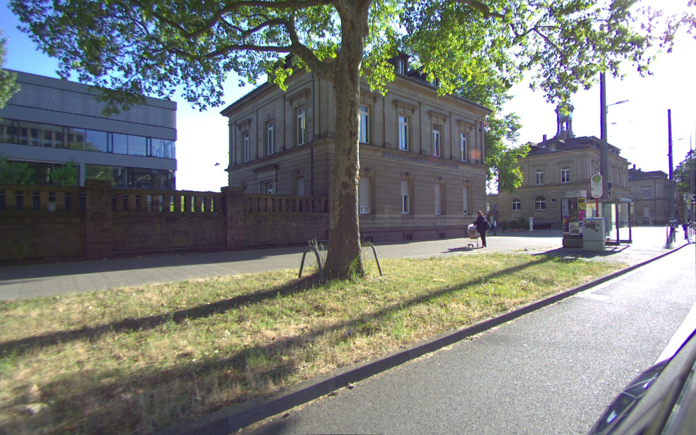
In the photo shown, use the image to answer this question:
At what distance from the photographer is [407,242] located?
1940 cm

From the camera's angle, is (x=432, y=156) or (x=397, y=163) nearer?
(x=397, y=163)

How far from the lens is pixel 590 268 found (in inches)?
392

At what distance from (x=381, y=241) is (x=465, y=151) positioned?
12.5 m

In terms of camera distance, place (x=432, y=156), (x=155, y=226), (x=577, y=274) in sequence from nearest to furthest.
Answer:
(x=577, y=274) → (x=155, y=226) → (x=432, y=156)

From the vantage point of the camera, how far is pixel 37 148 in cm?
3717

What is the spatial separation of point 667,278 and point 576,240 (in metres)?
9.81

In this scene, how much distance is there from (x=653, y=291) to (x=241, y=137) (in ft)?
81.1

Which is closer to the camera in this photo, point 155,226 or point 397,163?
point 155,226

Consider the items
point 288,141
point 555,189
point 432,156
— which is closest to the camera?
point 288,141

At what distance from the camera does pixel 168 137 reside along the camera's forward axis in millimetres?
45220

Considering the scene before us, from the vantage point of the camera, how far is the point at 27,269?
9631 millimetres

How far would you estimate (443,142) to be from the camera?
25.0 m

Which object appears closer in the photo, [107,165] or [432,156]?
[432,156]

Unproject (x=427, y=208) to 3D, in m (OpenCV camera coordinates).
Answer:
(5.46, -0.28, 23.39)

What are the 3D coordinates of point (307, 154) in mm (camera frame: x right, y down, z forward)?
(-1985, -3083, 19750)

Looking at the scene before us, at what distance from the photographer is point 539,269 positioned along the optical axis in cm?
949

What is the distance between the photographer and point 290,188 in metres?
21.0

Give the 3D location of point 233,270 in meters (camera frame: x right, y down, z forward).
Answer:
(-2.95, 1.47, 9.65)

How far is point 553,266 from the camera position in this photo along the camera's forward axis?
10.1 metres

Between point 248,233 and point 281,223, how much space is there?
65.1 inches

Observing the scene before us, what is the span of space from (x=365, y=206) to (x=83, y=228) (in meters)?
13.1

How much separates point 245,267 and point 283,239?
6438 mm
